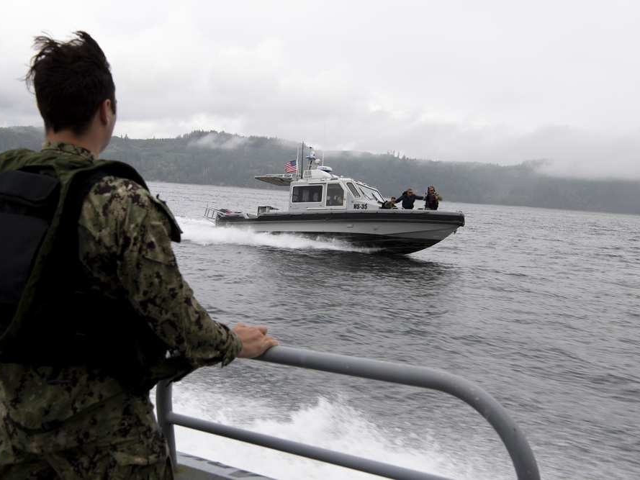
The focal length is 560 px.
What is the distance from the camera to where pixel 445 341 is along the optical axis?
10389 millimetres

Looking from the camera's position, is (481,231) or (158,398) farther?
(481,231)

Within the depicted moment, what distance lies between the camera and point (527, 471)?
1.47 meters

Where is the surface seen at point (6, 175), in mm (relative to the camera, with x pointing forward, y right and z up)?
(1281, -725, 148)

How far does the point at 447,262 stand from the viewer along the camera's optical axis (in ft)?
78.9

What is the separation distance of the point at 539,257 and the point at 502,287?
563 inches

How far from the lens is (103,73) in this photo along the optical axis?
1.34 m

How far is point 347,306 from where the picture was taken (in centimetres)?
1258

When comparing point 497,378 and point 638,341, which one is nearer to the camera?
point 497,378

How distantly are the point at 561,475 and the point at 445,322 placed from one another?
6773 mm

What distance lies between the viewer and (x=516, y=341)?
35.4ft

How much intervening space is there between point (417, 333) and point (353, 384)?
397 cm

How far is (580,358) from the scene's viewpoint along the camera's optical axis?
9860mm

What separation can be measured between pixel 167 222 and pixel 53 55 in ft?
1.57

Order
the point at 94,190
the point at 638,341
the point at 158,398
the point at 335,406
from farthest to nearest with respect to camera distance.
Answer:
the point at 638,341 > the point at 335,406 > the point at 158,398 > the point at 94,190

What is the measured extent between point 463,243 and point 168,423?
3719 centimetres

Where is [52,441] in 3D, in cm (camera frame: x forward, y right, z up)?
(132, -63, -48)

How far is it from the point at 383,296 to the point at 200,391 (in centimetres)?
849

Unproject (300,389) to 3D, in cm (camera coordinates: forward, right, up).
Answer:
(674, -23, -180)

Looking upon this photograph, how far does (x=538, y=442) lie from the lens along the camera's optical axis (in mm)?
5993

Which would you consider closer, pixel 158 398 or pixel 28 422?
pixel 28 422

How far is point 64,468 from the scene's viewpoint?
1348 mm

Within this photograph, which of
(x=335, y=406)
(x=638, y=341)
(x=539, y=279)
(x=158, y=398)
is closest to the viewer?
(x=158, y=398)
